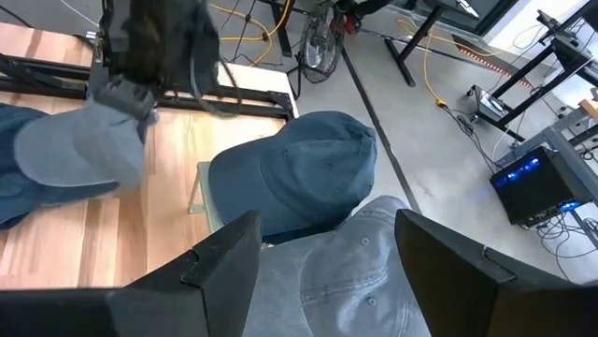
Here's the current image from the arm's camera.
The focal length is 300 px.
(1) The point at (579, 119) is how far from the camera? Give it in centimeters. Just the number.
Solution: 241.1
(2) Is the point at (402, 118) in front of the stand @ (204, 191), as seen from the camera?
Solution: No
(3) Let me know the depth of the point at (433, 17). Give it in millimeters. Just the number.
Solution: 2816
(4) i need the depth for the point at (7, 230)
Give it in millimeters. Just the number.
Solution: 431
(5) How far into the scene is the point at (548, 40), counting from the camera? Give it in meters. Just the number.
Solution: 2.832
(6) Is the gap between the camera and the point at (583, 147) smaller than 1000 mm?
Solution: No
